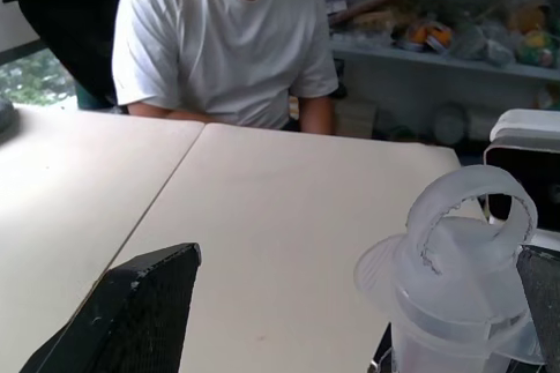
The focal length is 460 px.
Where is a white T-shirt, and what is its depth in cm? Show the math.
Pixel: (228, 35)
Edges: (114, 27), (330, 43)
Span in the image = √((330 - 114)² + (43 - 27)²) = 217 px
Real span ≈ 46.8 cm
Distance = focal length · real span / span in the image = 460 · 46.8 / 217 = 99.2 cm
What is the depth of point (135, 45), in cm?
87.6
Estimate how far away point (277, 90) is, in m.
1.058
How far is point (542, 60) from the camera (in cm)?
142.9
